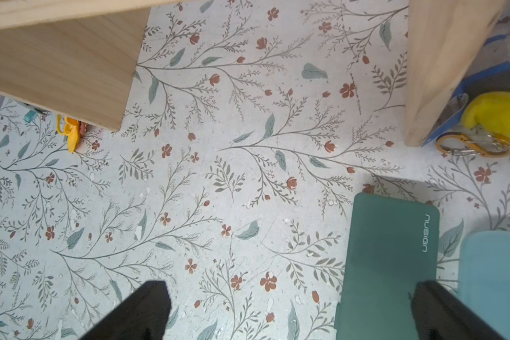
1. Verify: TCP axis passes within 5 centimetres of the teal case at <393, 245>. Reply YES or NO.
NO
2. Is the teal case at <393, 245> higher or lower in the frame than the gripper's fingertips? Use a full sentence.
The teal case at <393, 245> is higher in the frame.
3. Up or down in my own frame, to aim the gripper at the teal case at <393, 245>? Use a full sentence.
For pointing at the teal case at <393, 245>, the required vertical shift in the tool frame is down.
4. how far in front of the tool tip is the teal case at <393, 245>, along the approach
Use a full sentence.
Only counting the approach direction, the teal case at <393, 245> is forward of the fingertip plane by 9.6 centimetres.
